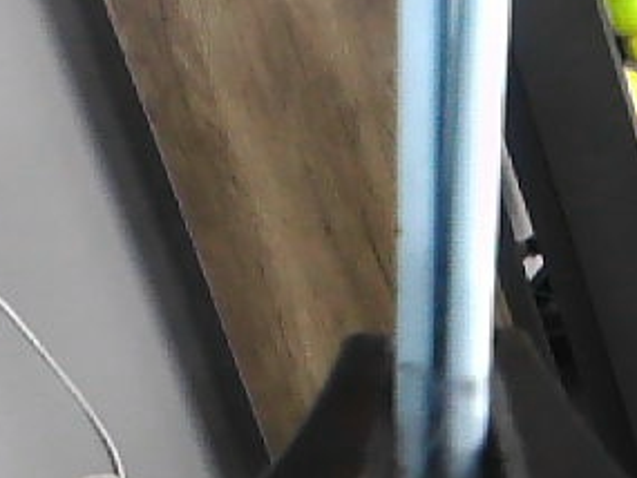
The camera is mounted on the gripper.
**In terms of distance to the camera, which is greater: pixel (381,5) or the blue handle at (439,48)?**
Pixel (381,5).

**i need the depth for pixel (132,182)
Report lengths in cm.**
Around 145.9cm.

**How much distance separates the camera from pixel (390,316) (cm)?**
Approximately 131.1cm.

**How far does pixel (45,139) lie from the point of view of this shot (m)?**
The camera is 1.414m from pixel (45,139).

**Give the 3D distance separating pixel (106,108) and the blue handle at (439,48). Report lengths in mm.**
Just about 1396mm.

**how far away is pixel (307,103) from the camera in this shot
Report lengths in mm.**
I'd say 1288mm.

